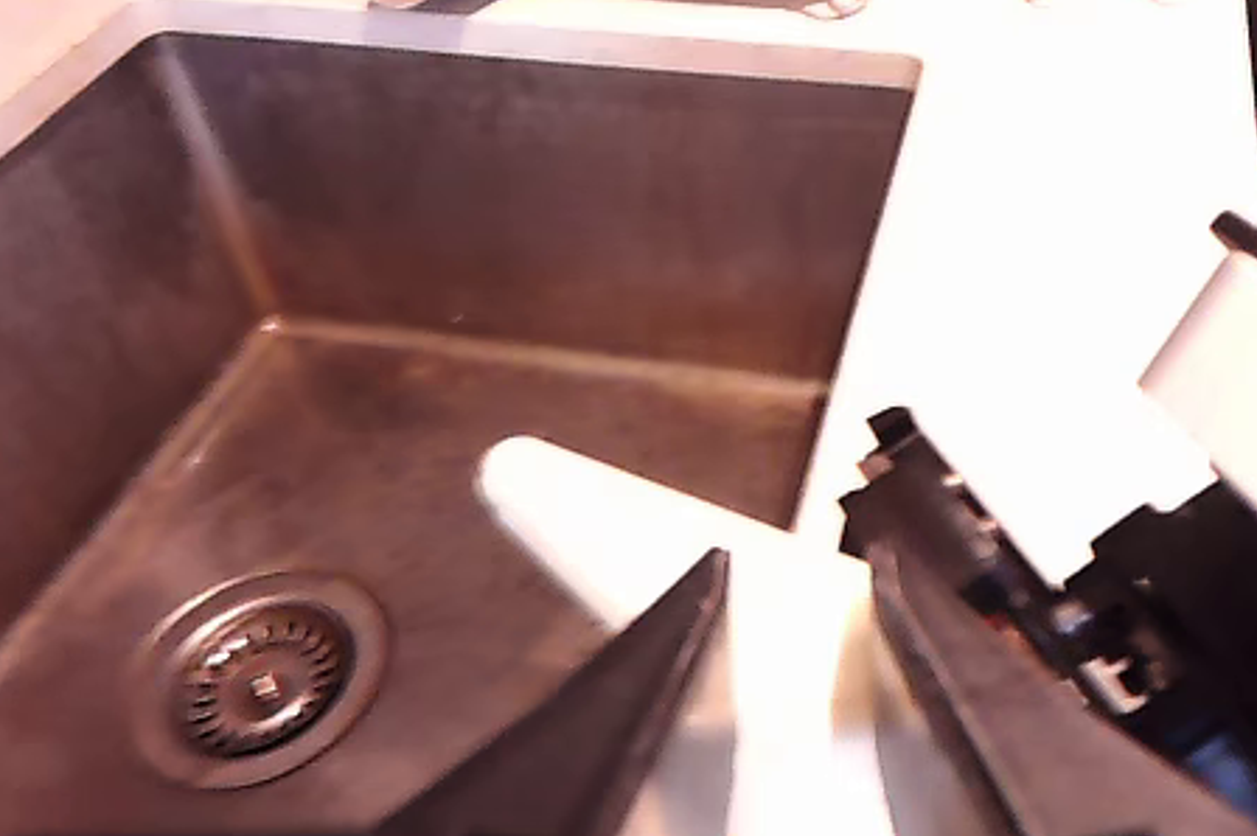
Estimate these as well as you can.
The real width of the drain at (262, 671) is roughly 11.1 centimetres.
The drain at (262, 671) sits 58.5 centimetres from the camera.
